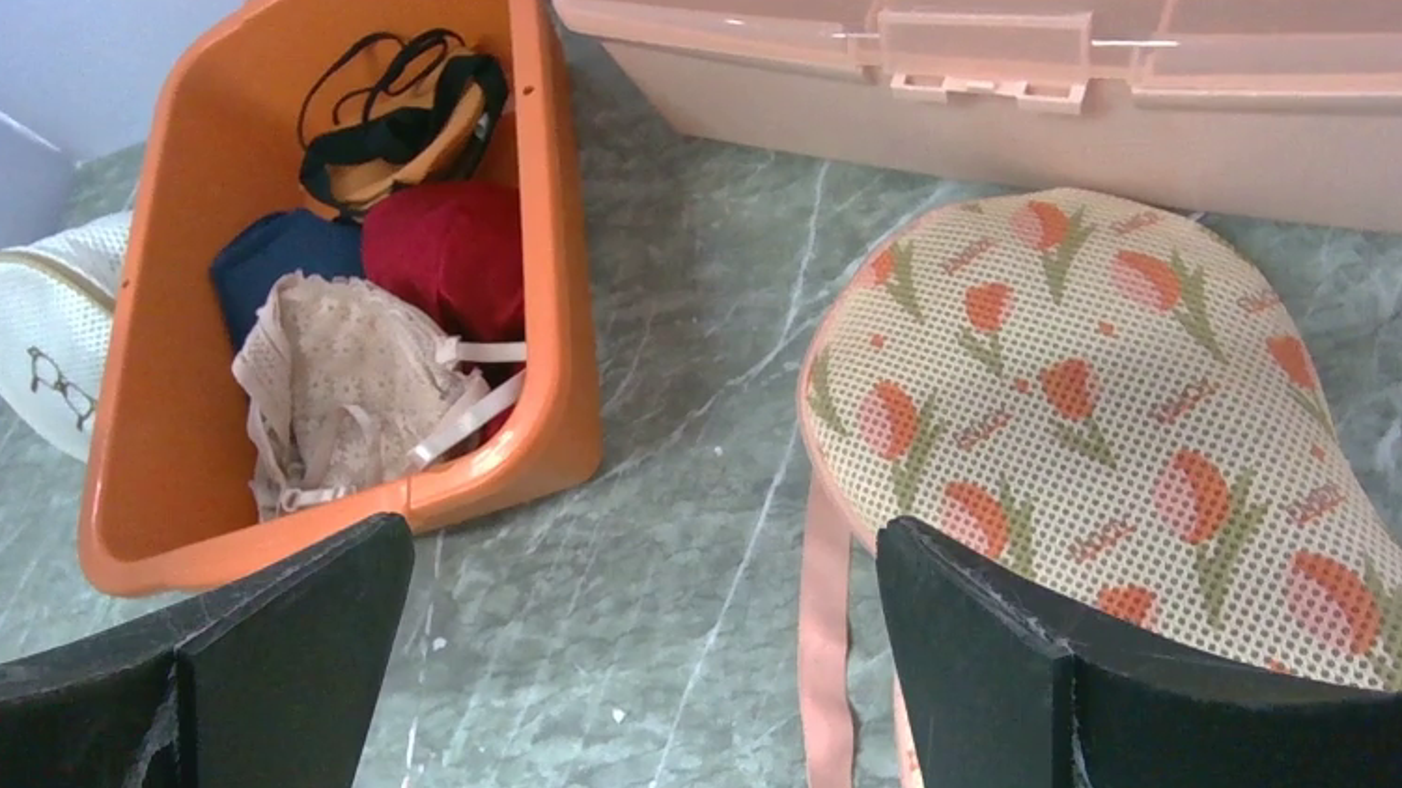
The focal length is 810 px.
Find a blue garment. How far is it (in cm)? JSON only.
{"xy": [294, 239], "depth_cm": 48.5}
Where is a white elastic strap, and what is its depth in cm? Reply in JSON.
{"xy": [497, 402], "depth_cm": 32.6}
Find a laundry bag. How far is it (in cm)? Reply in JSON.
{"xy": [1063, 396], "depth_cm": 28.8}
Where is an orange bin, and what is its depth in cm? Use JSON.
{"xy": [183, 389], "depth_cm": 46.2}
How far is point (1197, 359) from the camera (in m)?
0.28
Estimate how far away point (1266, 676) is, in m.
0.07
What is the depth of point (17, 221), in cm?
74.7
